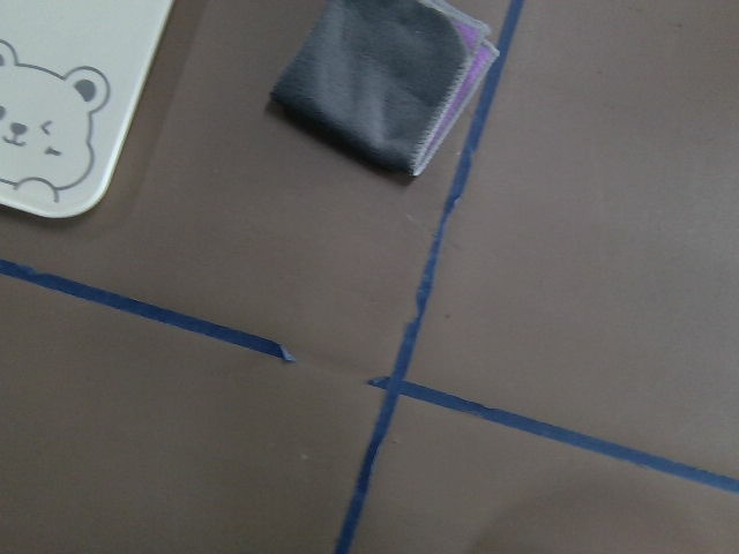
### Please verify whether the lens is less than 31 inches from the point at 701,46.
Yes.

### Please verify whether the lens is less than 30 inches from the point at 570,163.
Yes.

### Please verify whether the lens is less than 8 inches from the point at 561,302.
No.

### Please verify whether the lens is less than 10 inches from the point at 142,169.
No.

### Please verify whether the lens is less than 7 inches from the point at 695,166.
No.

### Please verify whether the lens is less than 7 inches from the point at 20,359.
No.

